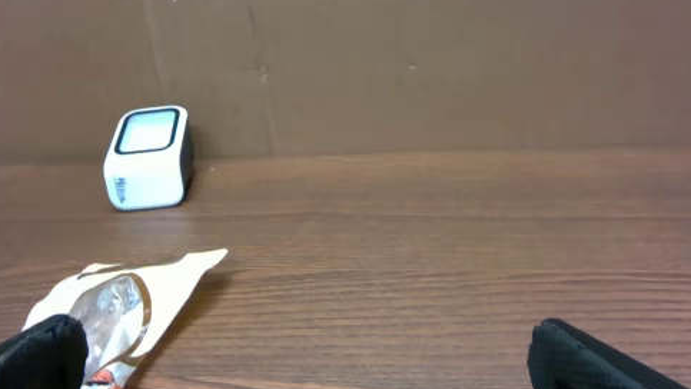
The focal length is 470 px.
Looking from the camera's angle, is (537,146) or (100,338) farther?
(537,146)

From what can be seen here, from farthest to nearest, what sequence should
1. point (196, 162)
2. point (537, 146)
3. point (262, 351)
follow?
point (196, 162) > point (537, 146) > point (262, 351)

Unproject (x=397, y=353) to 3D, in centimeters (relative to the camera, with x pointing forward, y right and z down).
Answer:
(32.8, 3.4, 10.9)

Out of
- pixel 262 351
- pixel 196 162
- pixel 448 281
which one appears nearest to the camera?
pixel 262 351

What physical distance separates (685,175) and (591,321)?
276mm

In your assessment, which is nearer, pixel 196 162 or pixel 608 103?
pixel 608 103

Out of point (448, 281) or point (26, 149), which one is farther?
point (26, 149)

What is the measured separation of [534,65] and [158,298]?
0.475 m

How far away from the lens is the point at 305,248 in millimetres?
444

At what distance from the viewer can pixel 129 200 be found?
1.712 feet

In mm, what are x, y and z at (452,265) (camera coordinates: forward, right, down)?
(409, 91, 60)

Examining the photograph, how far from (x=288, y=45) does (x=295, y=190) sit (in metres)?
0.183

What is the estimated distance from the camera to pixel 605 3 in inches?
20.16

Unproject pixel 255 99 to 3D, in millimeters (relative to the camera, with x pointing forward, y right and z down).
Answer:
(605, -121, -127)

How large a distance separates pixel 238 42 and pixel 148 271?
0.335 metres

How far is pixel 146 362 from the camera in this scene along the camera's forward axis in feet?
1.088

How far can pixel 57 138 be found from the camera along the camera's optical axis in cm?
66.7

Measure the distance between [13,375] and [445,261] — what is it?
1.216ft

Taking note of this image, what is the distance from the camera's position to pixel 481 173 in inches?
21.79

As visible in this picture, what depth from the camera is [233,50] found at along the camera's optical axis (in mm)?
578

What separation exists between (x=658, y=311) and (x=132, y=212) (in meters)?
0.509

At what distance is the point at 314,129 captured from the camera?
0.617 meters

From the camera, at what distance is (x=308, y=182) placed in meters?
0.566
